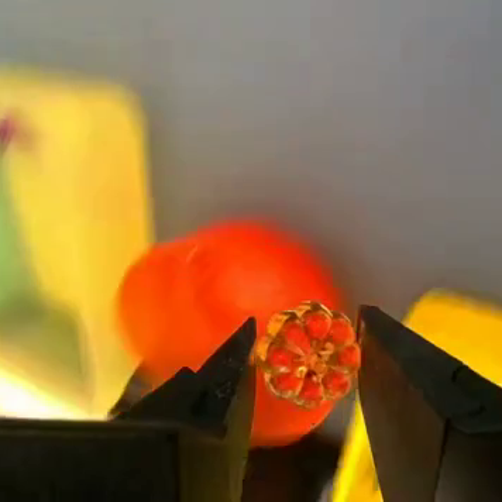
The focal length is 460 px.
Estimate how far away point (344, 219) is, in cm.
20.8
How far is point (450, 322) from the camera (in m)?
0.19
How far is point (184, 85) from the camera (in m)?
0.21
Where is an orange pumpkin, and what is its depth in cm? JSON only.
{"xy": [224, 260], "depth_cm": 20.0}
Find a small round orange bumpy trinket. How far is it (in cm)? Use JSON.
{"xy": [306, 351], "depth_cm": 10.3}
